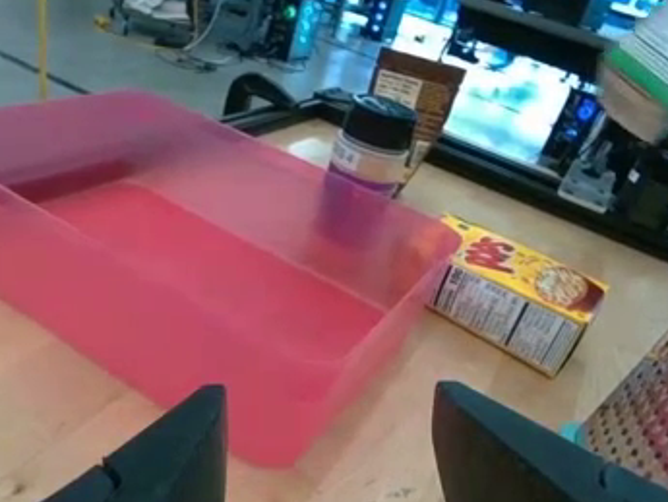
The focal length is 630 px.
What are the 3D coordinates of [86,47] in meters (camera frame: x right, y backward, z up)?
(-1.565, -3.884, 1.278)

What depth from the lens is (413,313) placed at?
352 mm

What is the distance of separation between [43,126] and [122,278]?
0.178 m

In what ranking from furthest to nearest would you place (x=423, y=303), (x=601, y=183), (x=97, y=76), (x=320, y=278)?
1. (x=97, y=76)
2. (x=601, y=183)
3. (x=320, y=278)
4. (x=423, y=303)

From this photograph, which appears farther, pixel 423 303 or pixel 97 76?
pixel 97 76

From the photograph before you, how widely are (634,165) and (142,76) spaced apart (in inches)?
136.23

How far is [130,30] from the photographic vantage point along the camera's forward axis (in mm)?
4504

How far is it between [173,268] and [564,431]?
0.780 feet

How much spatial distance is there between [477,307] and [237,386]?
200mm

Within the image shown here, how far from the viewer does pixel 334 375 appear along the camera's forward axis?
0.744 feet

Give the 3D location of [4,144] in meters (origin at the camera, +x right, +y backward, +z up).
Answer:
(-0.192, -0.351, 0.062)

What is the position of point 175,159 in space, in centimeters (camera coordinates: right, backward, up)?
(-11.3, -43.9, 6.4)

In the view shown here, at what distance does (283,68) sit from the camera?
454.0cm

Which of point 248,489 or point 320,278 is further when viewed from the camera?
point 320,278

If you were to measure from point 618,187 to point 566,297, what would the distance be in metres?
0.368

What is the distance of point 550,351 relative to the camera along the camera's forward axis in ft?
1.255

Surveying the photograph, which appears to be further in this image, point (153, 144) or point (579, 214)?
point (579, 214)

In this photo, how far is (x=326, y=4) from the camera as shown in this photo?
16.417 ft

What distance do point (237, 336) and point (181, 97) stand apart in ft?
11.443

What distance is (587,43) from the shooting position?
3.336ft

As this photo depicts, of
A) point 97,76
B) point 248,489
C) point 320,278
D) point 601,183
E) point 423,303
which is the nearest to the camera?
point 248,489

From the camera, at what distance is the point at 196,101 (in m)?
3.544

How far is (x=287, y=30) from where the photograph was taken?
16.007 ft
